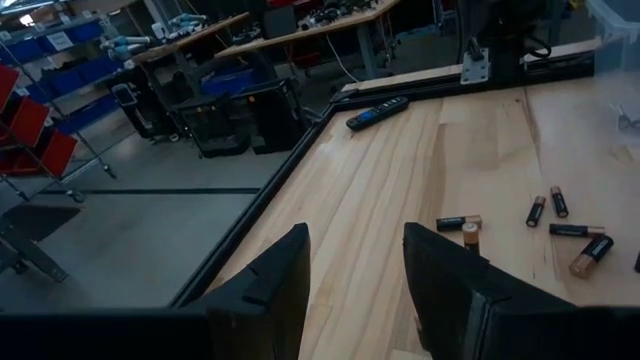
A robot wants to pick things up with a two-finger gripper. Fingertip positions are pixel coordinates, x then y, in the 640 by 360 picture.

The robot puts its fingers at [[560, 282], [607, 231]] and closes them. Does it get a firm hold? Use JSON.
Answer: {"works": true}

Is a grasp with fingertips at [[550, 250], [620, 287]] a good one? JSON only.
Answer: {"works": true}

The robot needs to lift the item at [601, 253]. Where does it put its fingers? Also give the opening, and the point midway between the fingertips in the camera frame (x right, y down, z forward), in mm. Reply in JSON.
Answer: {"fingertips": [[569, 248], [615, 270]], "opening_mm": 36, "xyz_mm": [244, 69, 290]}

